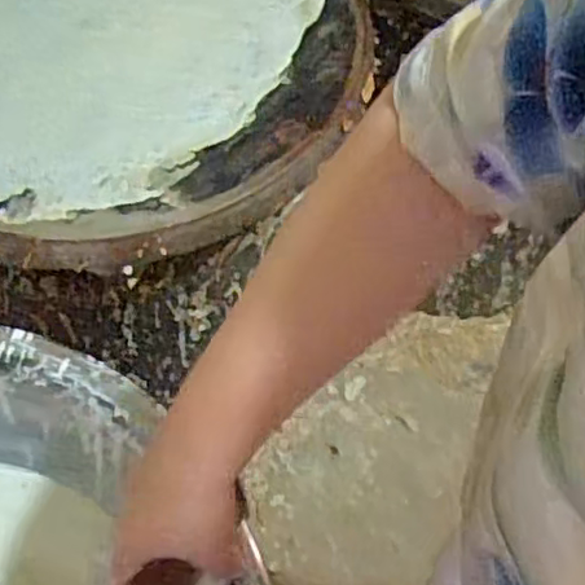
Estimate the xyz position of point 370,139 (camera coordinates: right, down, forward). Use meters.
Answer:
(0.037, -0.074, 0.387)

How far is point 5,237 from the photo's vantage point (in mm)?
673

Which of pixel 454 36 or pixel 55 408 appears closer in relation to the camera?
pixel 454 36

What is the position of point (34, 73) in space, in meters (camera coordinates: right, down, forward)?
(-0.246, -0.209, 0.740)

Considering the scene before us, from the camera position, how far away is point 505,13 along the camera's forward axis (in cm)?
32.3

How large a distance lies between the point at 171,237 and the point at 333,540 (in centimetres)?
79.6

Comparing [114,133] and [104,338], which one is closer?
[114,133]

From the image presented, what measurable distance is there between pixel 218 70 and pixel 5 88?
0.203 metres

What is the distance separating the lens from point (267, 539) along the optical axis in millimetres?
1330

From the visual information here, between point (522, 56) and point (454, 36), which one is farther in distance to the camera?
point (454, 36)

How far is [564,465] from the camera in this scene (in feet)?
0.891

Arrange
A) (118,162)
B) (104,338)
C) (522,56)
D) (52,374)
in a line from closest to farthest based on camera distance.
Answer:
(522,56) → (52,374) → (118,162) → (104,338)

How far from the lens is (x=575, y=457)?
267mm

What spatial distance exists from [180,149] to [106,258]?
0.124 m

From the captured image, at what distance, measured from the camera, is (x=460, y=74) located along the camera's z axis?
34.2 cm

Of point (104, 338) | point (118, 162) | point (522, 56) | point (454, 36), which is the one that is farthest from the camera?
point (104, 338)

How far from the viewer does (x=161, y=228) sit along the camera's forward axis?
2.272ft

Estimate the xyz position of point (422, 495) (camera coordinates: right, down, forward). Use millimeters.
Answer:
(218, 341, 1401)

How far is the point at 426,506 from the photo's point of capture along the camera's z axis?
140.1 cm

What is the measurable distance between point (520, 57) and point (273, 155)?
45.6 cm

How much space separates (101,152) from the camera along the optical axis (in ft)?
2.314

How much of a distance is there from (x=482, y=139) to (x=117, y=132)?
1.484 feet

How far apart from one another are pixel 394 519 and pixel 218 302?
649 millimetres
